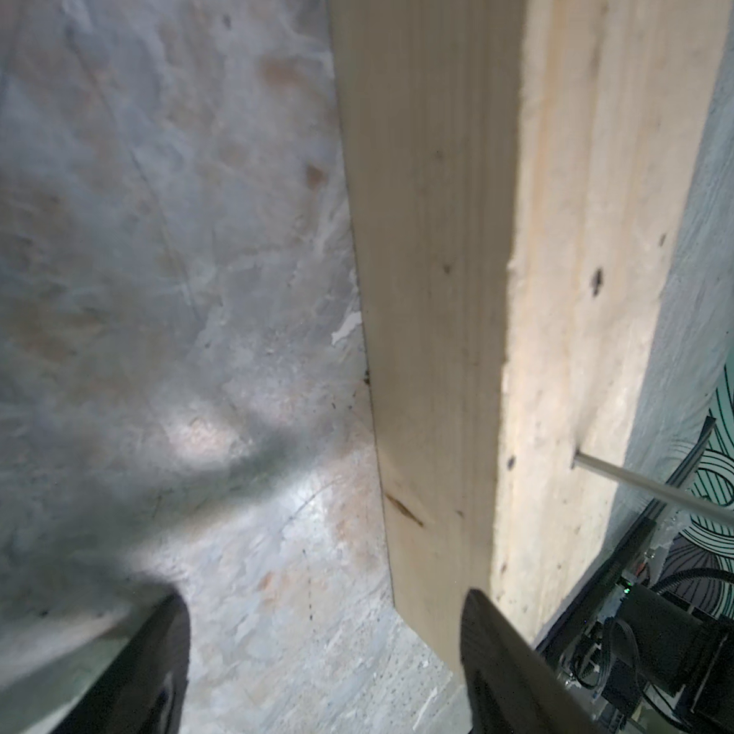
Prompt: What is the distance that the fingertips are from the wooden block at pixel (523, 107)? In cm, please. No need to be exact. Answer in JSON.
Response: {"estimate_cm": 10}

